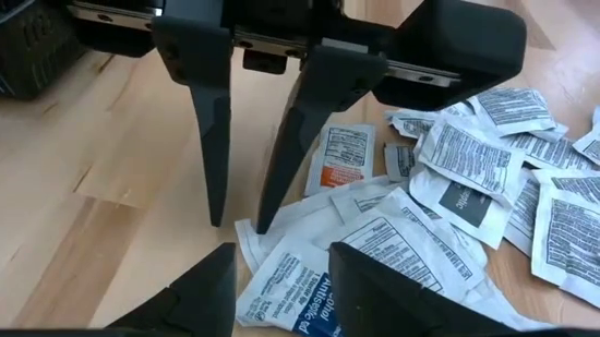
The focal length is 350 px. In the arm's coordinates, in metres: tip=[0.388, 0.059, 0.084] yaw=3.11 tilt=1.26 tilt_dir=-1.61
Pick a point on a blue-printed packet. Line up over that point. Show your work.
Blue-printed packet: at (295, 300)
Where the gripper would land: (279, 318)
Gap right in the image ≈ 0.006 m
Gap up in the image ≈ 0.007 m
Image right, in the arm's axes = (cos(yaw), sin(yaw)) = (cos(3.11), sin(3.11)) = (-1.000, 0.032)
Image up, in the arm's axes = (-sin(yaw), cos(yaw)) = (-0.032, -1.000)
Move = gap right × image right + gap up × image up = 0.006 × (-1.000, 0.032) + 0.007 × (-0.032, -1.000) = (-0.006, -0.007) m
New position = tip + move = (0.388, 0.059) + (-0.006, -0.007) = (0.382, 0.052) m
Length of the move = √((-0.006)² + (-0.007)²) = 0.009 m
Already lined up (within 0.02 m)? 0.009 < 0.02, so yes
